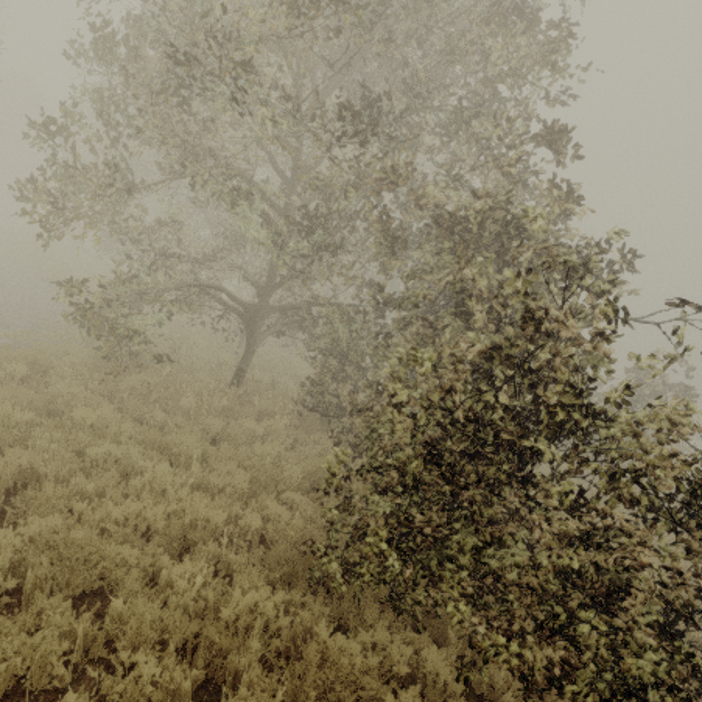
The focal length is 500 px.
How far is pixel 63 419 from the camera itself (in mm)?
7538

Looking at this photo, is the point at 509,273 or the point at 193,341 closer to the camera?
the point at 509,273

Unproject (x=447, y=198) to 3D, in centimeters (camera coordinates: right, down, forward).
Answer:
(116, -187, 631)

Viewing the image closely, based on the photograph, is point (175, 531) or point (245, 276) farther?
point (245, 276)

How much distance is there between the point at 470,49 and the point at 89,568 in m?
9.43

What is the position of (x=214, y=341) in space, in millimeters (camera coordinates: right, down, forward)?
(-4772, -289, 16887)

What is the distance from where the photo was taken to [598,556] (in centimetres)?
375

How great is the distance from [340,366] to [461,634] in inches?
277

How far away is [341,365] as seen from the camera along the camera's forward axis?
11.2 metres

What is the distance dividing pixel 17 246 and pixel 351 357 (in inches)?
868

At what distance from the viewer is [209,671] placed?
423 centimetres

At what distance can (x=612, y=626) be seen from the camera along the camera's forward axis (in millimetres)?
3807

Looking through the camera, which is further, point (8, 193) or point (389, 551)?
point (8, 193)

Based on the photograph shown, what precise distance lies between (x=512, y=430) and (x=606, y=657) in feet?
5.45

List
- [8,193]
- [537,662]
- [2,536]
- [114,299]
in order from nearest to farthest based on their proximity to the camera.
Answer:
[537,662], [2,536], [114,299], [8,193]

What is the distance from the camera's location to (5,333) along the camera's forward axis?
11366mm

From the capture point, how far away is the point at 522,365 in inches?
146

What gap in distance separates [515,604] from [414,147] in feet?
25.5

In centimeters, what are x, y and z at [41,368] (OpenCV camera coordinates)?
(-619, 36, 947)

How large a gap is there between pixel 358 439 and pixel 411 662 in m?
3.56

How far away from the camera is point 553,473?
432cm

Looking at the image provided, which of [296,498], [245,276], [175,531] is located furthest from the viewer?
[245,276]

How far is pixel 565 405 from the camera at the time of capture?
3.72 meters
